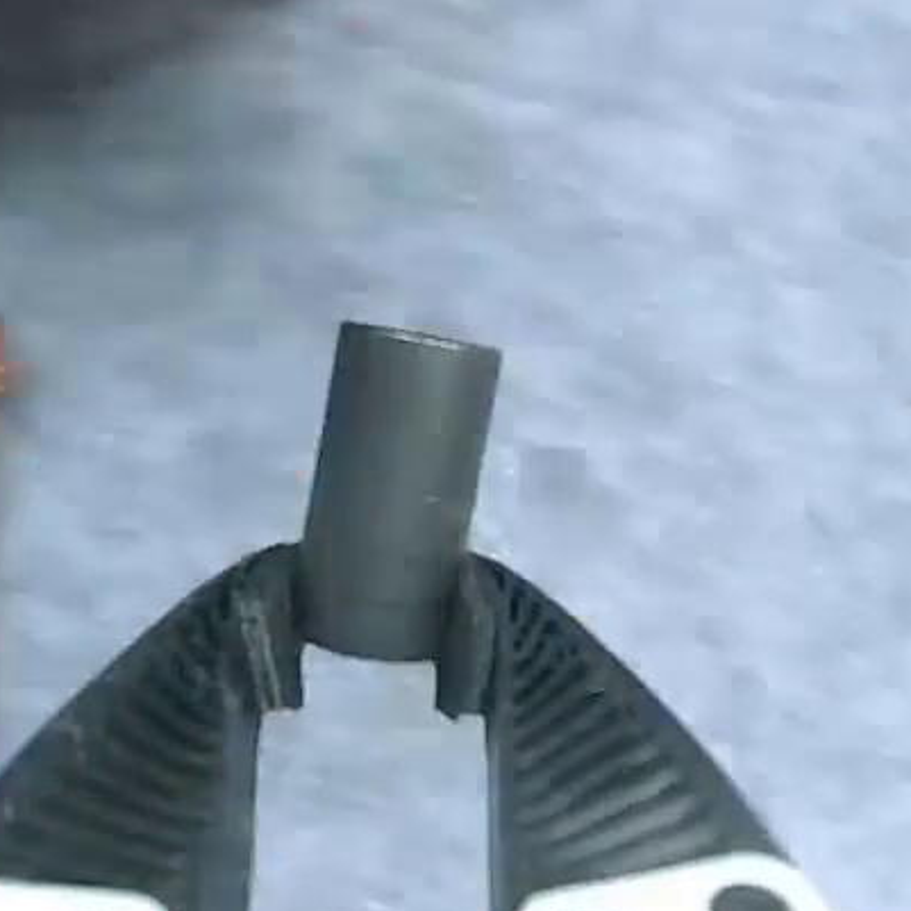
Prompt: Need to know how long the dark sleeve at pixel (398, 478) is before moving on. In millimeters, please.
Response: 36 millimeters or so.

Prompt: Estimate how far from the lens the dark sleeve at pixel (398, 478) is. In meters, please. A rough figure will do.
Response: Around 0.11 meters.

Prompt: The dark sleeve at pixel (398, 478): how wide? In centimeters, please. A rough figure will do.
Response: 2 centimeters

